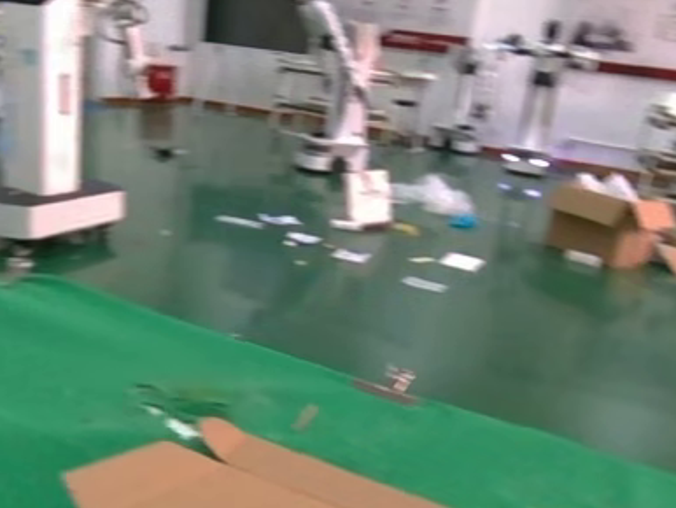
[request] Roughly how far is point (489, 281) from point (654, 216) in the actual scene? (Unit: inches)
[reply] 44.9 in
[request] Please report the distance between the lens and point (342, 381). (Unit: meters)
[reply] 0.737 m
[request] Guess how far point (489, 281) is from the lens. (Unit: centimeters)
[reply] 349.0 cm
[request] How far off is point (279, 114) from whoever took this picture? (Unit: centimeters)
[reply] 657.8 cm
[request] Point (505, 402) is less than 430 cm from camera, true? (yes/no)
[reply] yes
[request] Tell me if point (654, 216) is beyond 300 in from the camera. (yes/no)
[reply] no
